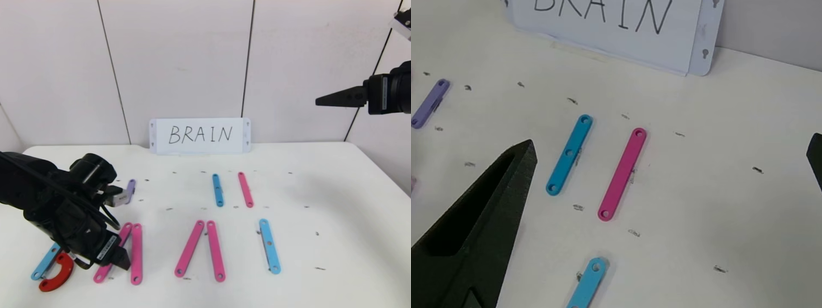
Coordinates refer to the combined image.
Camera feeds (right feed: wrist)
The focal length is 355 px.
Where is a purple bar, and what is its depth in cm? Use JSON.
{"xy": [428, 103], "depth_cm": 52.5}
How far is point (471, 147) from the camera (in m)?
0.491
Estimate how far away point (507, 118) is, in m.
0.504
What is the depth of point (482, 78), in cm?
54.0
